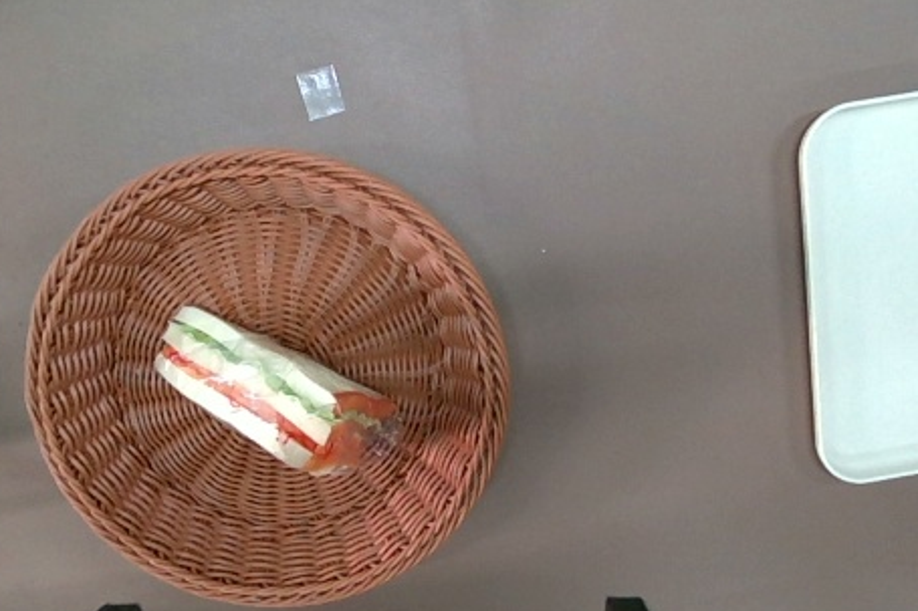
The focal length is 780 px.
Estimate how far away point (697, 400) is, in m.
0.55
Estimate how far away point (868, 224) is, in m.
0.52
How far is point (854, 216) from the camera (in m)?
0.52
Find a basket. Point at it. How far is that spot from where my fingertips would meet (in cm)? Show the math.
Where the fingertips would meet: pixel (370, 576), depth ≈ 16.3 cm
Basket: pixel (99, 476), depth ≈ 50.2 cm
Ahead = object depth - fingertip depth = 50.2 - 16.3 = 33.9 cm
Right of the fingertips ≈ -19.9 cm
Down from the fingertips ≈ 4.5 cm
Straight-line distance = √(ahead² + right² + down²) = √(33.9² + (-19.9)² + 4.5²) = 39.6 cm
